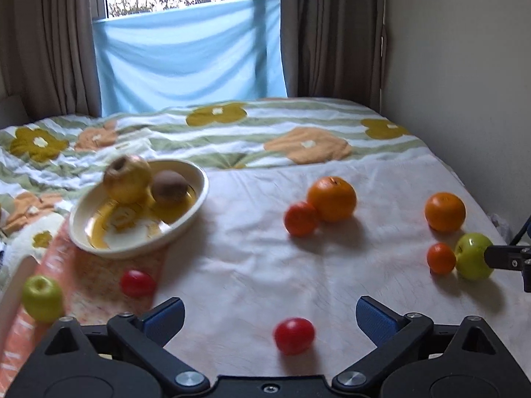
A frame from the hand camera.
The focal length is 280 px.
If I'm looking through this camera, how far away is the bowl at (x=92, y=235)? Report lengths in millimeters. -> About 310 mm from the camera.
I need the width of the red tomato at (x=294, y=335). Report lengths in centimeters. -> 3.4 cm
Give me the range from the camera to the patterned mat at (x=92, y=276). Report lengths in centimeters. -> 27.1 cm.
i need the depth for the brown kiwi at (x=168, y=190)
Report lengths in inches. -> Maybe 13.0 in.
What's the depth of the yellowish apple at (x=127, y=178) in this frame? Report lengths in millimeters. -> Depth: 320 mm.
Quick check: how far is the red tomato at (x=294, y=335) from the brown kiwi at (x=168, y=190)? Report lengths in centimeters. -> Just about 23.7 cm.
